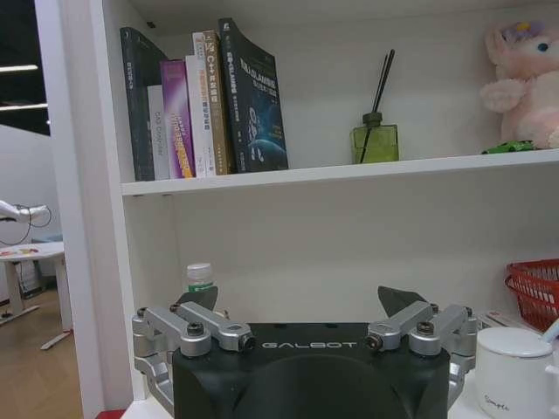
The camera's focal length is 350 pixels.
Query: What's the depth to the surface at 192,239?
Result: about 76.3cm
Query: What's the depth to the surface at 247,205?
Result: about 75.6cm
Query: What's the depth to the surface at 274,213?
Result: about 75.7cm
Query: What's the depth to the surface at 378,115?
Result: about 70.5cm
